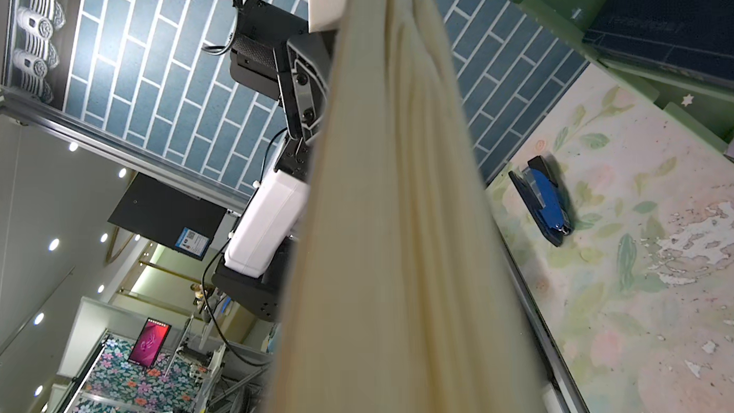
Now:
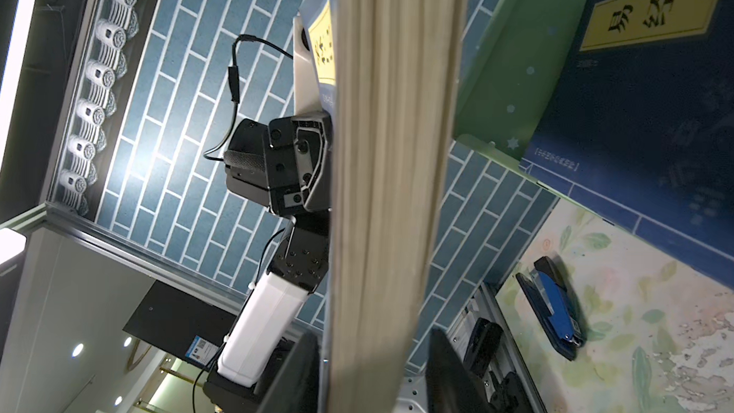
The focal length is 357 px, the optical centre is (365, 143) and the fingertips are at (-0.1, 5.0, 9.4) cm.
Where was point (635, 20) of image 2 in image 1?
out of view
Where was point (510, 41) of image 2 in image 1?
out of view
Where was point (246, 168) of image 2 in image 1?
[248, 56]
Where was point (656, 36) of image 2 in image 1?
out of view
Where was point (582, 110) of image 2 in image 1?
out of view
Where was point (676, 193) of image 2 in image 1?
out of view
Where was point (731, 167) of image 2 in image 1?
out of view
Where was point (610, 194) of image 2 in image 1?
[733, 51]
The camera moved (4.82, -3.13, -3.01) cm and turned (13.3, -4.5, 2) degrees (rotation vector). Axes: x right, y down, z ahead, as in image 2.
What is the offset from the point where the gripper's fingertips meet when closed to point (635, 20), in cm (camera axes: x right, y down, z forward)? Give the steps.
In image 1: out of view, so can't triangulate
Depth by eye ~ 19.6 cm
Right of the camera ~ 14.8 cm
Down from the camera ~ -6.4 cm
From the fingertips = (right, down, depth) - fingertips = (14.8, -6.4, 19.6) - (-0.1, 5.0, 9.4) = (14.9, -11.4, 10.2) cm
Between the fingers? no
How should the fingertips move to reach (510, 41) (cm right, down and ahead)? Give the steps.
In image 1: out of view, so can't triangulate
Depth by eye ~ 26.5 cm
Right of the camera ~ 10.8 cm
Down from the camera ~ -7.1 cm
From the fingertips = (right, down, depth) - fingertips = (10.8, -7.1, 26.5) - (-0.1, 5.0, 9.4) = (10.9, -12.1, 17.1) cm
Between the fingers? no
